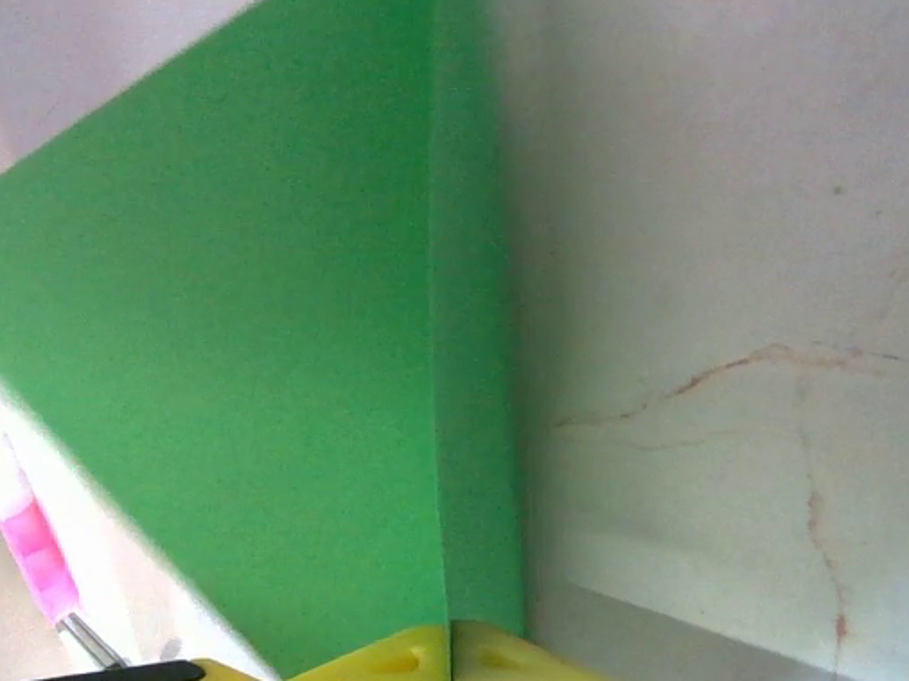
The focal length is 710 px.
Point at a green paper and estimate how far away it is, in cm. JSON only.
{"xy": [236, 286], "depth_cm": 12.3}
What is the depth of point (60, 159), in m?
0.134
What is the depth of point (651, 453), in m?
0.095
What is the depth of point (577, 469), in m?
0.106
